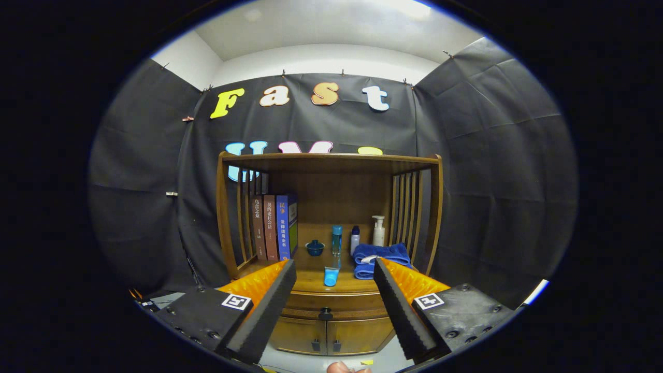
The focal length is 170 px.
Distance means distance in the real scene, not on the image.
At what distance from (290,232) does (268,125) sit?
3.013 feet

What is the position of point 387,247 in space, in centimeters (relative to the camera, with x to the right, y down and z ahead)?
(17.6, 21.1, 52.6)

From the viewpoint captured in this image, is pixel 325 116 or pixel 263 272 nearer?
pixel 263 272

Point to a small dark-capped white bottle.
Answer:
[355,240]

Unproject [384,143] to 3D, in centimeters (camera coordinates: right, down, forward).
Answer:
(32.4, -38.1, 105.0)

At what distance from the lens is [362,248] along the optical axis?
51.5 centimetres

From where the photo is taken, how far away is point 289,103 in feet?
3.56

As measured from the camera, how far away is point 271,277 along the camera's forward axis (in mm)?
105

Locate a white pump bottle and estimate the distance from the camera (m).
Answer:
(378, 231), 0.610 m

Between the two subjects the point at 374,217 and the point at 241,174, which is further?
the point at 374,217

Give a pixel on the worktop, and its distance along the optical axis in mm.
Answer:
(311,272), 480 mm

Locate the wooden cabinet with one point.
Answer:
(331, 228)

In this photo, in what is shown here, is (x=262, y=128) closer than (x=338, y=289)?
No

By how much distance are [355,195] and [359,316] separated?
0.53m

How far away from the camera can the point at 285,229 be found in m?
0.54

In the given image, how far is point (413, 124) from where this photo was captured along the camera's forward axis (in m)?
1.08

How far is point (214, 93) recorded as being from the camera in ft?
3.51

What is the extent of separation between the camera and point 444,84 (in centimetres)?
76.0

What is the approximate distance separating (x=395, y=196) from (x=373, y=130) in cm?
63.4

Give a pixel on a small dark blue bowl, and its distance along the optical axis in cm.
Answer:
(315, 248), 60.8 cm

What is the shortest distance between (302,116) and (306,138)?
0.691 ft

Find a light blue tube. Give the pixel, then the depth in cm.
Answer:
(330, 276), 44.3 cm

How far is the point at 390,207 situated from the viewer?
2.296 feet
